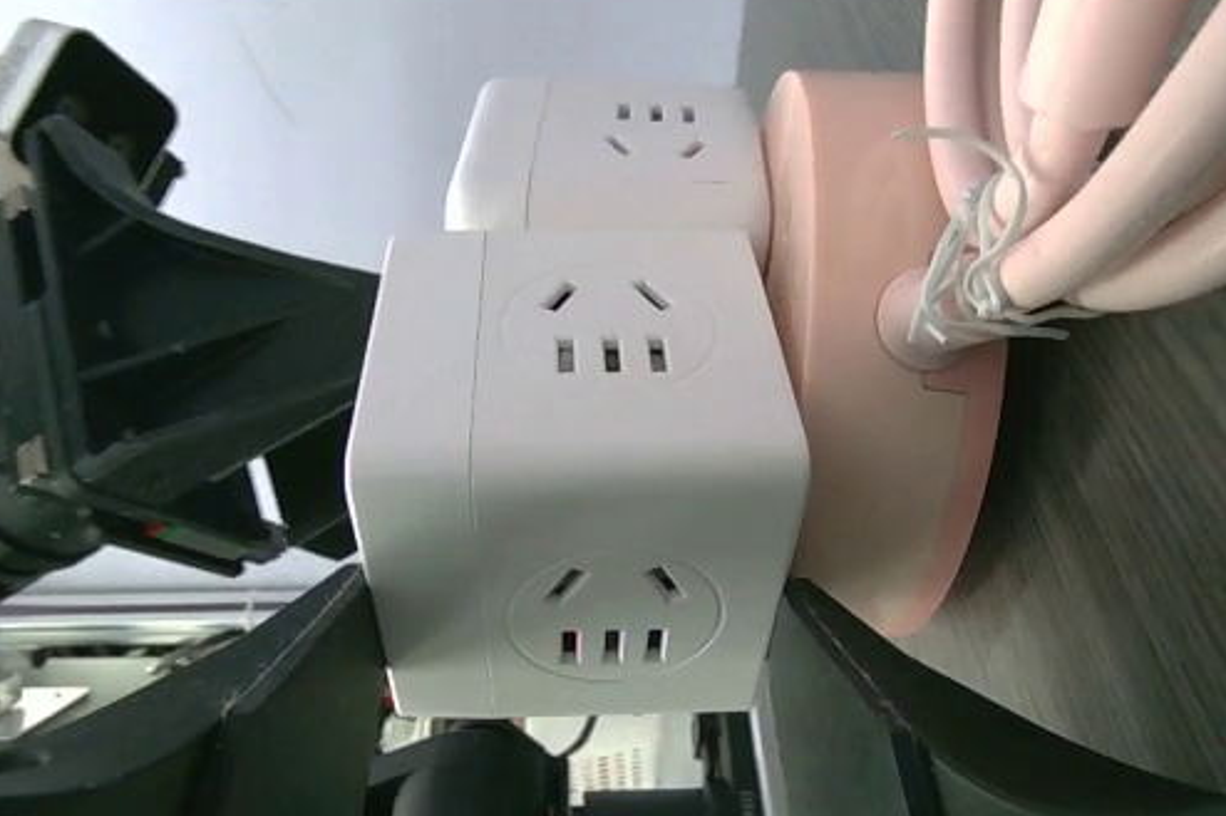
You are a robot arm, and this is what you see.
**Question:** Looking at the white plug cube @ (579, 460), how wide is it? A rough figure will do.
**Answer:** The white plug cube @ (579, 460) is approximately 6 cm in width.

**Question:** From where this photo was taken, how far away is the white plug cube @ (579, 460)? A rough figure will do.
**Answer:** The picture puts the white plug cube @ (579, 460) at a depth of 12 cm.

